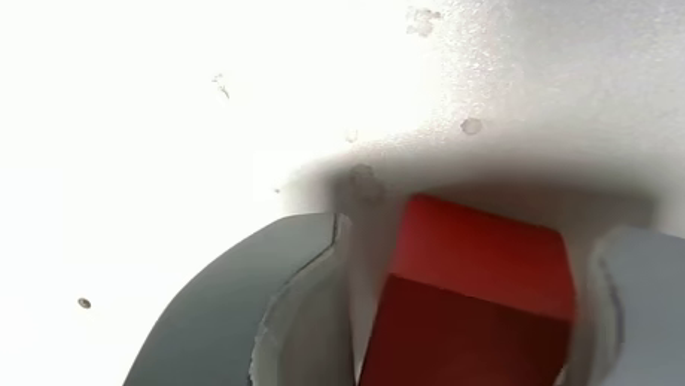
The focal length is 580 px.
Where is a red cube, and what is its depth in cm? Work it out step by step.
Location: (465, 355)
Opposite edges: (379, 301), (566, 350)
Span in pixels = sqrt((566 - 379)^2 + (350 - 301)^2) = 193 px
True span ≈ 3.7 cm
Depth = focal length * true span / span in pixels = 580 * 3.7 / 193 = 11.1 cm
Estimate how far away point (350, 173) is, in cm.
14.7
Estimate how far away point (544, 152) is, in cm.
13.4
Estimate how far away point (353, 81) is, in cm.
13.4
